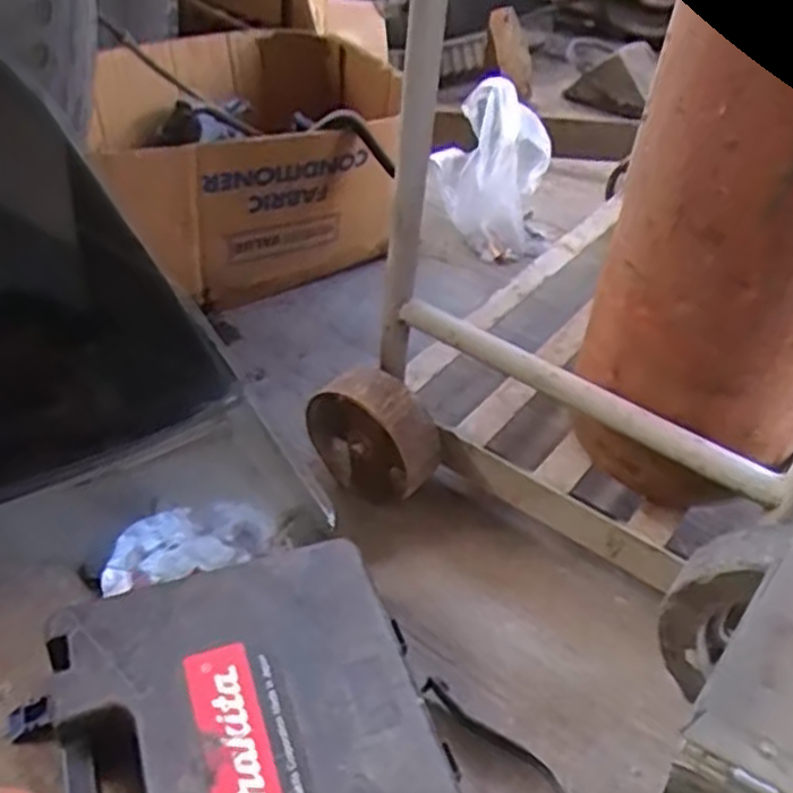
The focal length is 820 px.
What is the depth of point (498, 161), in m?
1.102
